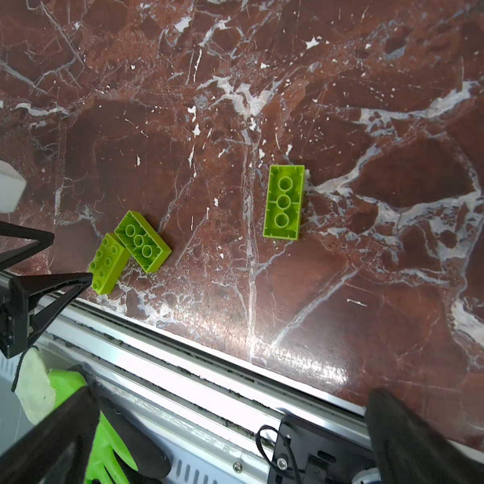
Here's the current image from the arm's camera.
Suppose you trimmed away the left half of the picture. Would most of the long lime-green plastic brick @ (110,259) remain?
no
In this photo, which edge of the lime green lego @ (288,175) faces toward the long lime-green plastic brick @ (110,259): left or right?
left
